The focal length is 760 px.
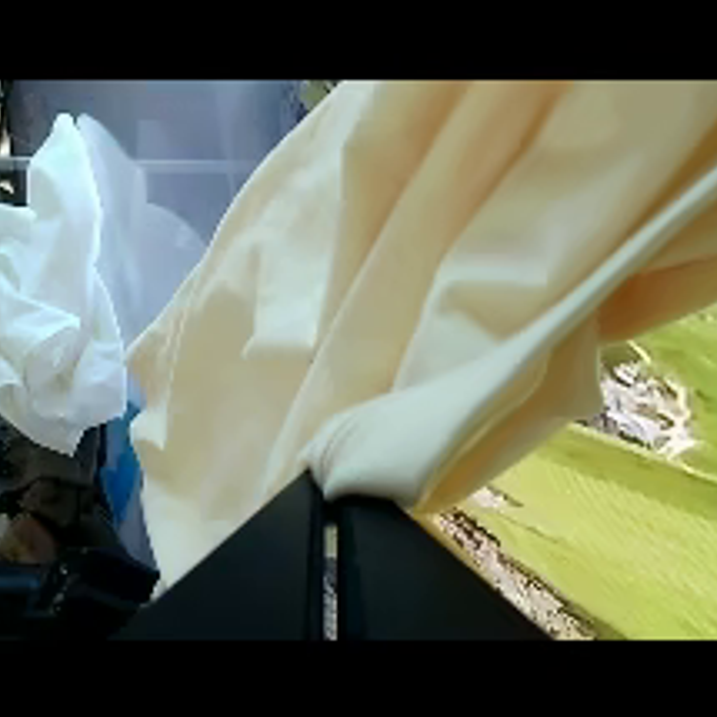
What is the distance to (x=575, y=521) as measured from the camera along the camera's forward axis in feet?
0.967

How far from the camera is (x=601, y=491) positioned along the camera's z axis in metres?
0.284

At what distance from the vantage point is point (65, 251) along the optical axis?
69.4 centimetres

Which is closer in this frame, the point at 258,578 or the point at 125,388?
the point at 258,578

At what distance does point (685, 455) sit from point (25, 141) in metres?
1.012

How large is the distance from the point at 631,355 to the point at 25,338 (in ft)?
1.796

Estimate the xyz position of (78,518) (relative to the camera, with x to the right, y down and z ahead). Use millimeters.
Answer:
(-285, 163, 755)

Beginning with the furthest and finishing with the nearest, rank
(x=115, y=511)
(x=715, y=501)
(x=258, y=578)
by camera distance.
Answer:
(x=115, y=511), (x=715, y=501), (x=258, y=578)

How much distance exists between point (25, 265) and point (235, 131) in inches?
11.47

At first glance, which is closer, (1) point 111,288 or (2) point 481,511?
(2) point 481,511

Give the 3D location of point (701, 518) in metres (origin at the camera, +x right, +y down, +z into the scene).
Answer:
(0.110, 0.052, 0.250)

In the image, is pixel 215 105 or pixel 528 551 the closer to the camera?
pixel 528 551

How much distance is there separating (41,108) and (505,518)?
2.823 ft

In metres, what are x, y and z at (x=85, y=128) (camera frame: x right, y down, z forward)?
(-0.275, -0.231, 0.769)

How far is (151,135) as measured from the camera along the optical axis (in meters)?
0.651

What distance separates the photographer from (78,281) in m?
0.690

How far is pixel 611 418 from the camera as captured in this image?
0.911ft

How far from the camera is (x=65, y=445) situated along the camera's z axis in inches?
27.25

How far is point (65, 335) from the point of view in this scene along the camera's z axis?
65.8 cm

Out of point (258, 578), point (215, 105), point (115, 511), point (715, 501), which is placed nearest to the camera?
point (258, 578)

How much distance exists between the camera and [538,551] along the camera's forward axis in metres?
0.310

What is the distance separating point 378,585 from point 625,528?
0.621ft
